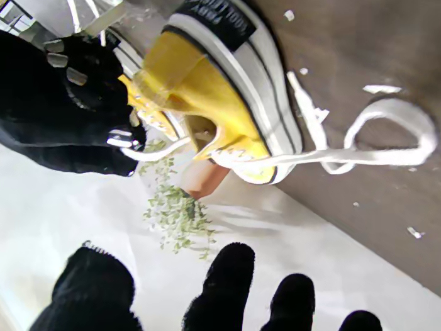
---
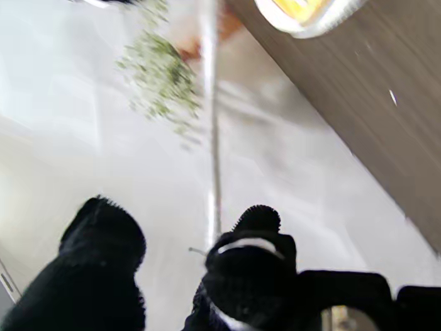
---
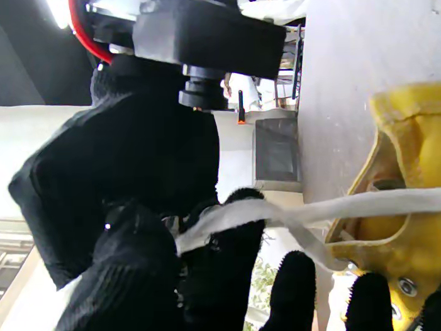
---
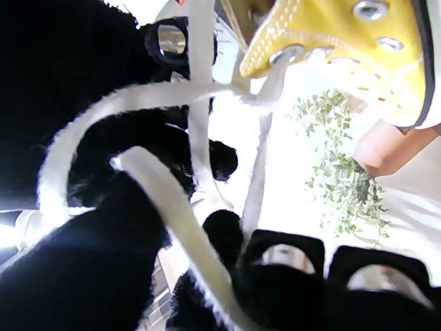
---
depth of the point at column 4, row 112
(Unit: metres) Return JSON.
{"estimate_m": 0.137}

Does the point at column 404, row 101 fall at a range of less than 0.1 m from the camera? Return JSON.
{"estimate": false}

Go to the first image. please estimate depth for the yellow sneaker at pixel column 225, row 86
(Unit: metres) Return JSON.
{"estimate_m": 0.179}

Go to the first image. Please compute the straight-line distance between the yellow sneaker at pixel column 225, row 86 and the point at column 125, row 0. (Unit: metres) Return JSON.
{"estimate_m": 0.181}

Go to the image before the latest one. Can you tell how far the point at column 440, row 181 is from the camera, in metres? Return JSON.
{"estimate_m": 0.095}

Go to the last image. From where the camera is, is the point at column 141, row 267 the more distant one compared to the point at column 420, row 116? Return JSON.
{"estimate": false}

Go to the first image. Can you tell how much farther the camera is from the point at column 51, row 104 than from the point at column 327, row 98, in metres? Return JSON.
{"estimate_m": 0.038}

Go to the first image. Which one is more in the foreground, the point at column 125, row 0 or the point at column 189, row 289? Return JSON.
{"estimate": "point at column 125, row 0"}

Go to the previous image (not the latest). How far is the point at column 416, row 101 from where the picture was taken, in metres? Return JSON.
{"estimate_m": 0.097}

